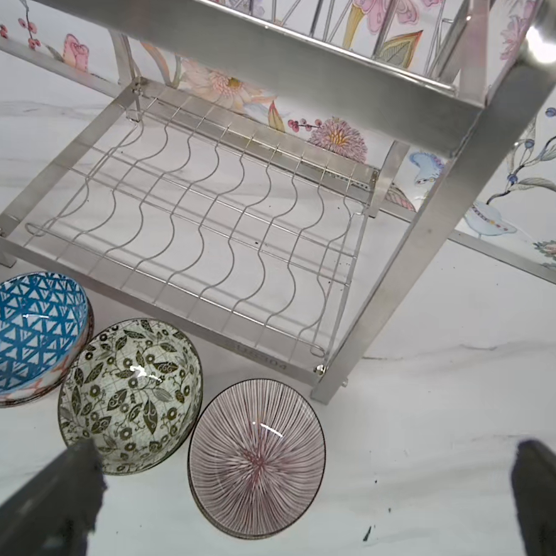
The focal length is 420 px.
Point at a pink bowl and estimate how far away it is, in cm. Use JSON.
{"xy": [257, 455], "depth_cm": 38.7}
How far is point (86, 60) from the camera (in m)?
0.693
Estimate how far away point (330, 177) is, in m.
0.621
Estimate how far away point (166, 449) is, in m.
0.345
